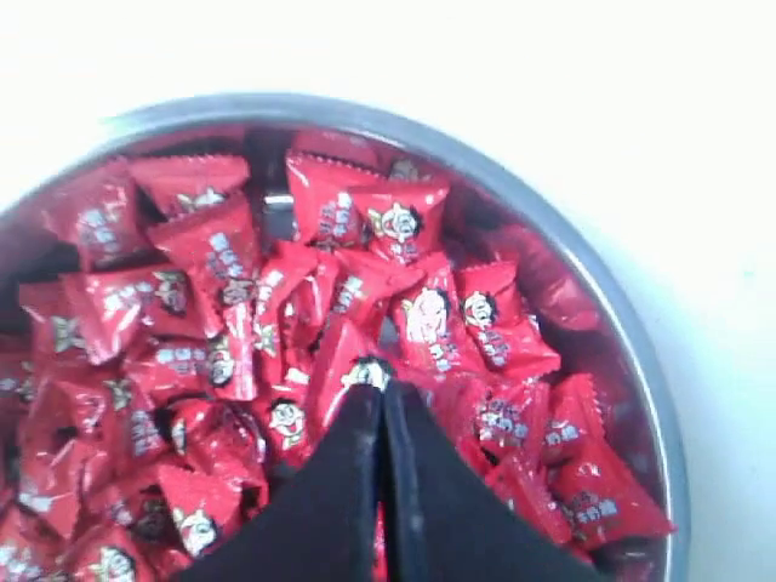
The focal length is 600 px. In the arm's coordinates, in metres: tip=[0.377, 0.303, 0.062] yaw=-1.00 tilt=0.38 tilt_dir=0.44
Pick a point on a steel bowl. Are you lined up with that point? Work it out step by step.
Steel bowl: at (200, 121)
Going straight down, the gripper lands at: (372, 380)
Error right in the image ≈ -0.046 m
Error up in the image ≈ 0.069 m
Image right, in the arm's axes = (cos(yaw), sin(yaw)) = (cos(-1.00), sin(-1.00)) = (0.540, -0.841)
Image up, in the arm's axes = (-sin(yaw), cos(yaw)) = (0.841, 0.540)
Move = error right × image right + error up × image up = -0.046 × (0.540, -0.841) + 0.069 × (0.841, 0.540) = (0.033, 0.076) m
New position = tip + move = (0.377, 0.303) + (0.033, 0.076) = (0.410, 0.379) m
Distance to move = √(0.033² + 0.076²) = 0.083 m
Lined up (within 0.02 m)? 0.083 ≥ 0.02, so no
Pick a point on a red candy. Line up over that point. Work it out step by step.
Red candy: at (184, 184)
Going straight down, the gripper lands at: (372, 380)
Error right in the image ≈ -0.052 m
Error up in the image ≈ 0.054 m
Image right, in the arm's axes = (cos(yaw), sin(yaw)) = (cos(-1.00), sin(-1.00)) = (0.540, -0.841)
Image up, in the arm's axes = (-sin(yaw), cos(yaw)) = (0.841, 0.540)
Move = error right × image right + error up × image up = -0.052 × (0.540, -0.841) + 0.054 × (0.841, 0.540) = (0.017, 0.073) m
New position = tip + move = (0.377, 0.303) + (0.017, 0.073) = (0.394, 0.376) m
Distance to move = √(0.017² + 0.073²) = 0.075 m
Lined up already (within 0.02 m)? 0.075 ≥ 0.02, so no
